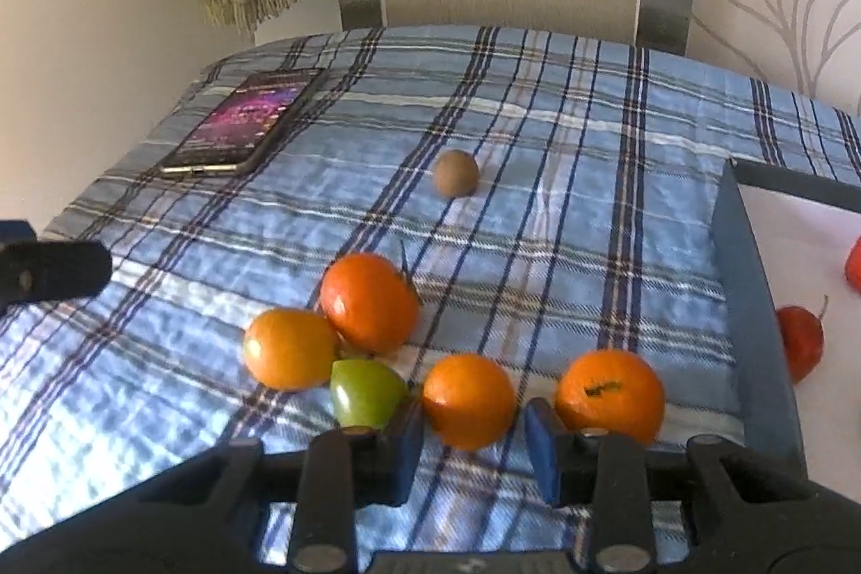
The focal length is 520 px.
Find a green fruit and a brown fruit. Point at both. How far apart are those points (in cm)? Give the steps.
Green fruit: pixel (366, 392), depth: about 15.8 cm
Brown fruit: pixel (456, 173), depth: about 26.6 cm
Difference in the image plane: about 9.5 cm
Depth difference = 26.6 - 15.8 = 10.8 cm
Straight-line distance = sqrt(difference in the image plane^2 + depth difference^2) = sqrt(9.5^2 + 10.8^2) = 14.4 cm
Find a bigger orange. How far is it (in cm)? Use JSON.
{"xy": [611, 397], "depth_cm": 15.3}
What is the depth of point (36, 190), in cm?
37.1
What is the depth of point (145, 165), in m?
0.323
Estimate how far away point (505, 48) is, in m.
0.392
